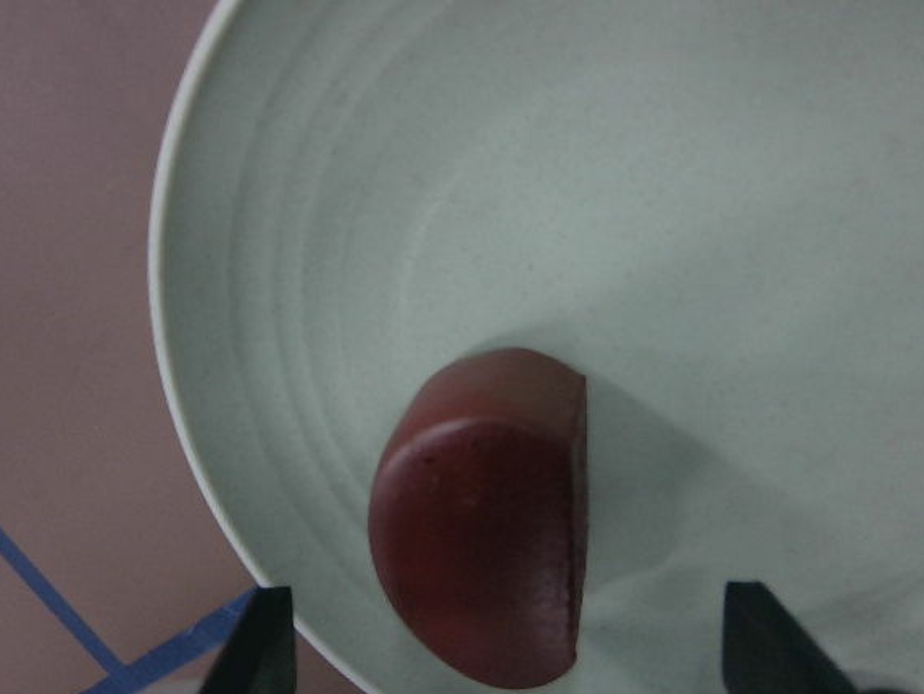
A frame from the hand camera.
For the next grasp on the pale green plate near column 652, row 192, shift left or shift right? right
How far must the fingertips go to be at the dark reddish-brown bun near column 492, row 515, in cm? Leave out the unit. 4
